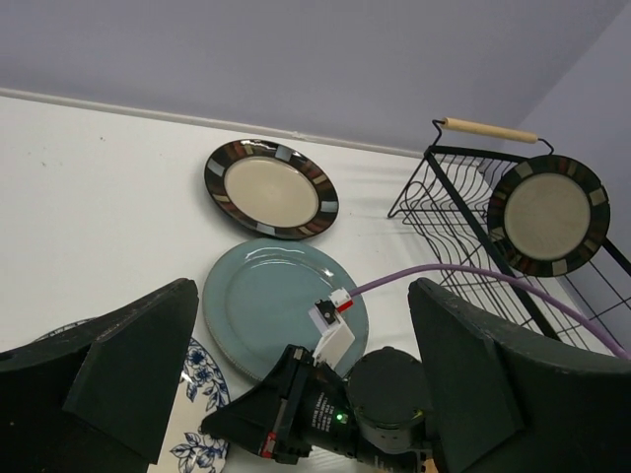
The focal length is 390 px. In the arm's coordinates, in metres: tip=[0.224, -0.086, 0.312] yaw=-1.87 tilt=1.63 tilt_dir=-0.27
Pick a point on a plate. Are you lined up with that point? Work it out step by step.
Plate: at (261, 288)
Where the gripper would land if lowered vertically: (196, 465)
Offset right in the picture ≈ 0.040 m
Offset up in the picture ≈ 0.210 m
Picture right, in the arm's axes = (cos(yaw), sin(yaw)) = (cos(-1.87), sin(-1.87)) = (-0.295, -0.956)
Picture up, in the arm's axes = (-sin(yaw), cos(yaw)) = (0.956, -0.295)
Move = offset right × picture right + offset up × picture up = 0.040 × (-0.295, -0.956) + 0.210 × (0.956, -0.295) = (0.189, -0.100) m
New position = tip + move = (0.224, -0.086) + (0.189, -0.100) = (0.413, -0.186) m
Length of the move = √(0.189² + (-0.100)²) = 0.214 m
Lined up (within 0.02 m)? 0.214 ≥ 0.02, so no
